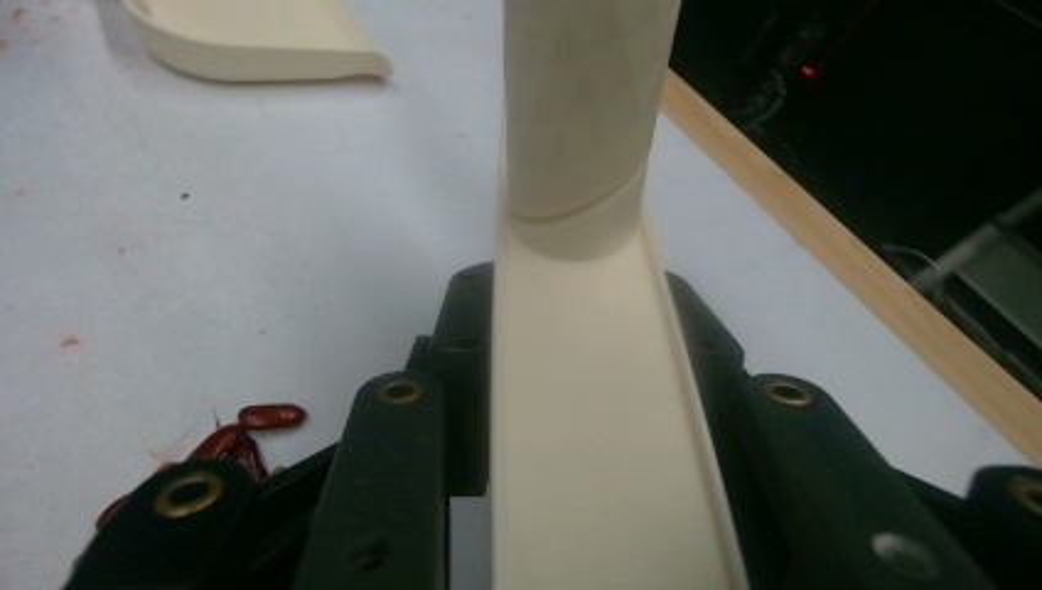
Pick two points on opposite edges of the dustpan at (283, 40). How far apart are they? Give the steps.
Physical size ≈ 10.0 cm
Opposite edges: (143, 40), (367, 40)
Apparent size = 367 - 143 = 224 px
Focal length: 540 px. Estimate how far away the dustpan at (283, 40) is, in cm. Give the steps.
Distance from the camera = focal length · physical size / apparent size = 540 · 10.0 / 224 = 24.1 cm
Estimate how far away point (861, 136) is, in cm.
148.5
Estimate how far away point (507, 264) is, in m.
0.093
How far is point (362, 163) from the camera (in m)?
0.224
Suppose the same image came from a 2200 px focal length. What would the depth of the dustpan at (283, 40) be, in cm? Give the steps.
Distance from the camera = focal length · physical size / apparent size = 2200 · 10.0 / 224 = 98.2 cm
